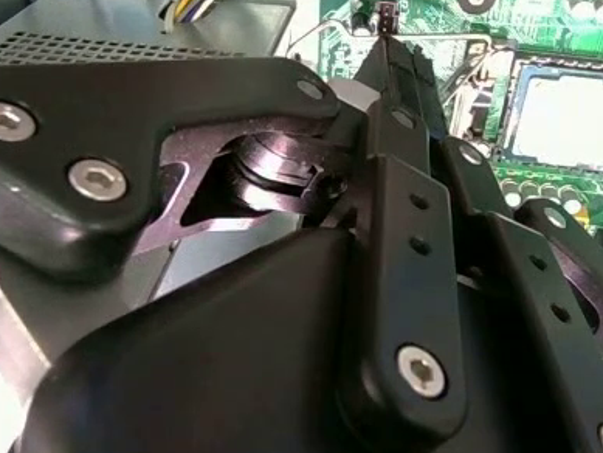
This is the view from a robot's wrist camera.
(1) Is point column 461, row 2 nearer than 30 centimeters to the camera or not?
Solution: Yes.
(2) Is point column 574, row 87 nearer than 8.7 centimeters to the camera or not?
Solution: No.
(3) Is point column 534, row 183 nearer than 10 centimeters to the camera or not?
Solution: No.
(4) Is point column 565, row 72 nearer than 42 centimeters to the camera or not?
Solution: Yes.
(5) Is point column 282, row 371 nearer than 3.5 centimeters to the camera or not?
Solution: No.
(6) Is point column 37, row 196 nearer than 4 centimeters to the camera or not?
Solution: No.
